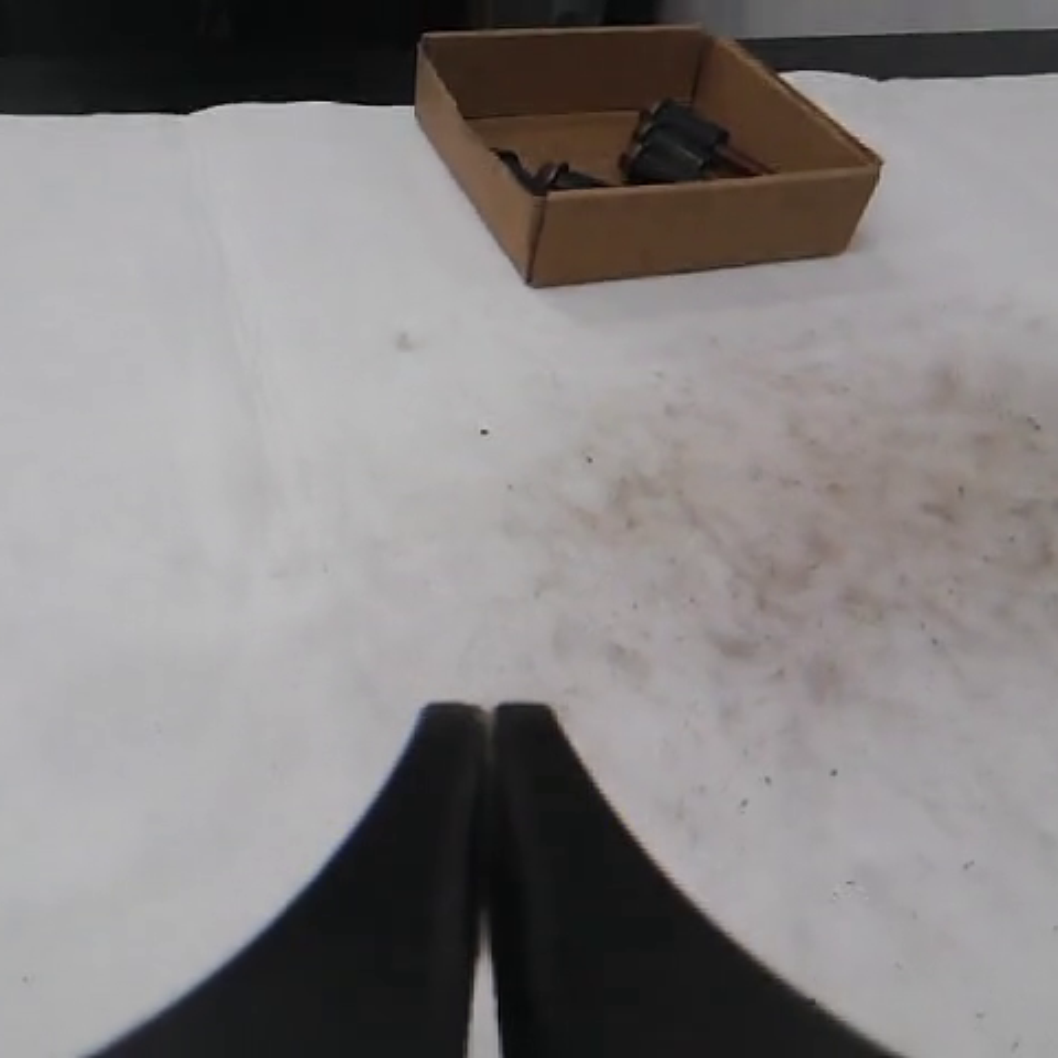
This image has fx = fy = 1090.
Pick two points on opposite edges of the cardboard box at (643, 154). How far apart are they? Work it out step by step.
Physical size ≈ 18.2 cm
Endpoints: (443, 160), (866, 148)
Apparent size = √((866 - 443)² + (160 - 148)²) = 423 px
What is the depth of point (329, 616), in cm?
29.2
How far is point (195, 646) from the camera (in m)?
0.28
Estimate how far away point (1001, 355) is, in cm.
42.9
